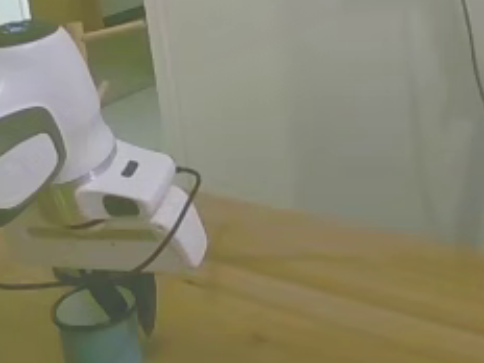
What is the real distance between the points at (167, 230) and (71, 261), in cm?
13.0
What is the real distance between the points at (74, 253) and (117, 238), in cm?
5.8
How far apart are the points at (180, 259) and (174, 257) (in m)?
0.006
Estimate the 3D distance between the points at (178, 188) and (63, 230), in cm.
12.2
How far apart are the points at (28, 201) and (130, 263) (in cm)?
16.2
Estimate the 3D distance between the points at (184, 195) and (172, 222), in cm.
3.5
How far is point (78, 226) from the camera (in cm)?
73.4
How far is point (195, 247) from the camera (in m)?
0.727
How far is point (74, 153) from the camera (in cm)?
68.6
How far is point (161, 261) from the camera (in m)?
0.743
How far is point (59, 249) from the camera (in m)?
0.781
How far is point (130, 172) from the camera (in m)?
0.714
